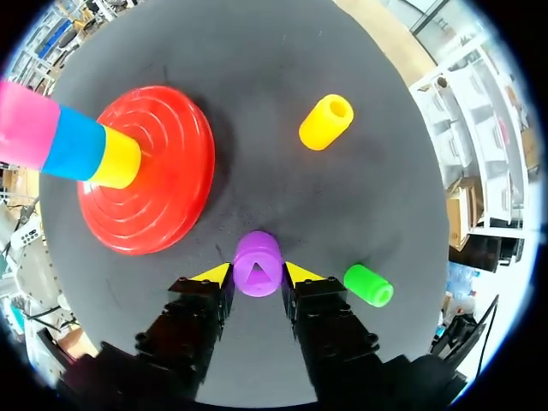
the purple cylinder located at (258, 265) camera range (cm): 10
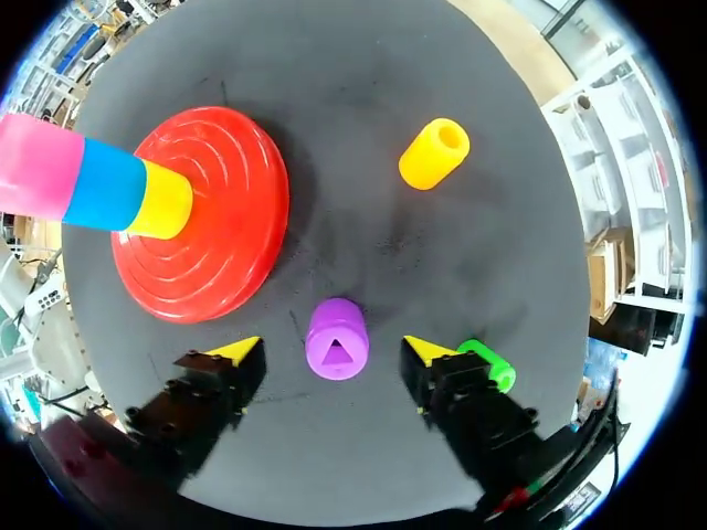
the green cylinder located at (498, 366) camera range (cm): 11
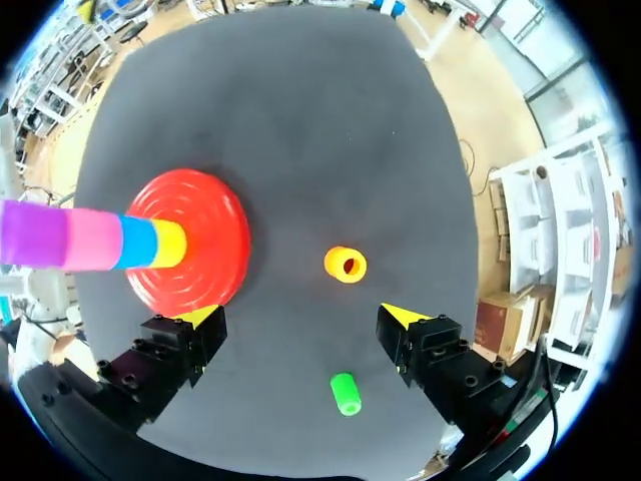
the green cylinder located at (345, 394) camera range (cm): 17
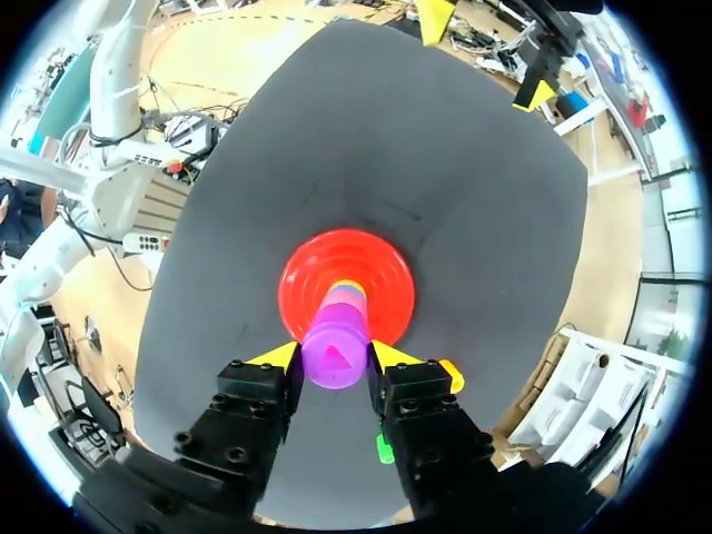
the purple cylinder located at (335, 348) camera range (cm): 10
